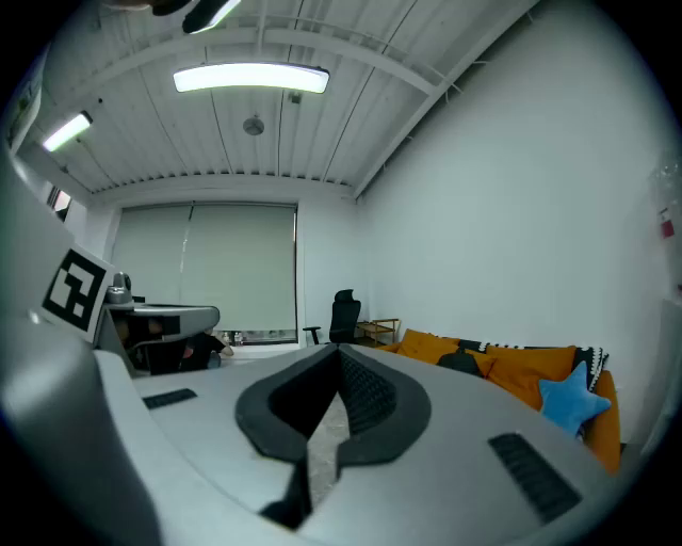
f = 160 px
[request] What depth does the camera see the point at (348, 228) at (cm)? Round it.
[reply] 243 cm
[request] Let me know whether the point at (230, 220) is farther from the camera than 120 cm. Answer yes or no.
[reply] yes
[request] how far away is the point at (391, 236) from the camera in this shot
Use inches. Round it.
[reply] 73 in
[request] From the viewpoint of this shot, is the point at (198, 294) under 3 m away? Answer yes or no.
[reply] yes
